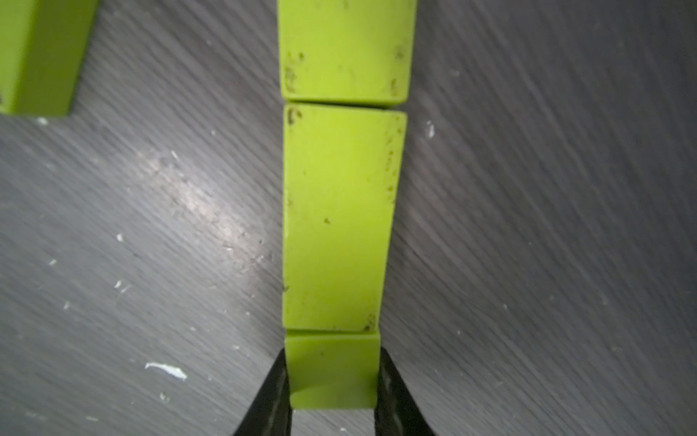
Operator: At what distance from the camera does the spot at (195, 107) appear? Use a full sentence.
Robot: Relative to the camera, the spot at (195, 107) sits at a depth of 7.0 cm.
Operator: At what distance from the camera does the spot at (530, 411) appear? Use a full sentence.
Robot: Relative to the camera, the spot at (530, 411) sits at a depth of 10.5 cm.
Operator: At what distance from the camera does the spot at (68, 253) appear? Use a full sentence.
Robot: Relative to the camera, the spot at (68, 253) sits at a depth of 8.2 cm.
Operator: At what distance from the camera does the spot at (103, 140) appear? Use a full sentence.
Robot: Relative to the camera, the spot at (103, 140) sits at a depth of 7.2 cm.
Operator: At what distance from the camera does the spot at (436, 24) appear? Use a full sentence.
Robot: Relative to the camera, the spot at (436, 24) sits at a depth of 6.4 cm.
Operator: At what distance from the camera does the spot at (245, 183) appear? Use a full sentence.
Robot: Relative to the camera, the spot at (245, 183) sits at a depth of 7.6 cm.
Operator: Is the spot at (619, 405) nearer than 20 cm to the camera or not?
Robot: yes
